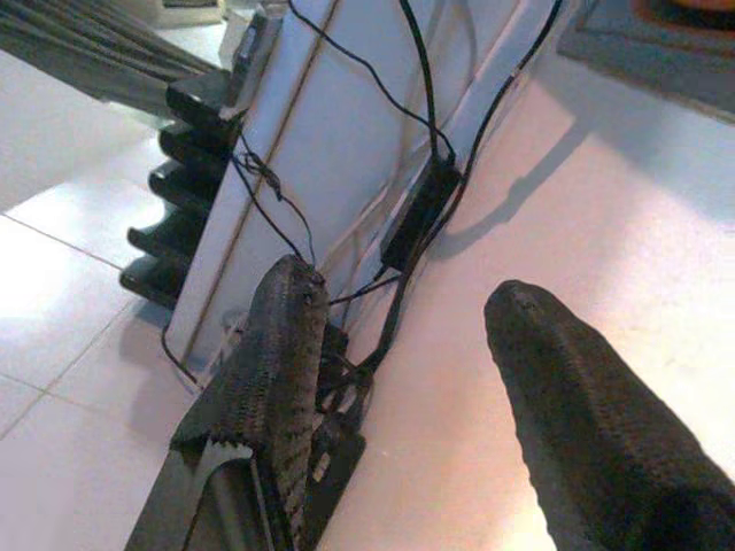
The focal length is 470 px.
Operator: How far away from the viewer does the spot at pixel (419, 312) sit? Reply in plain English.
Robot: Around 16.4 inches.
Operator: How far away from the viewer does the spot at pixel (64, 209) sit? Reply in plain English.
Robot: Around 34.4 inches.
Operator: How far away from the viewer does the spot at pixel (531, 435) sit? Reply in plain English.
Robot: Around 3.2 inches.
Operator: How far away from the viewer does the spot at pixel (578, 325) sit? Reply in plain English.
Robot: Around 3.1 inches.
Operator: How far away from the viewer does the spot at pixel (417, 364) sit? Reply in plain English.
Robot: Around 14.5 inches.
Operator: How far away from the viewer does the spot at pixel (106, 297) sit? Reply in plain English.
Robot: Around 30.0 inches.
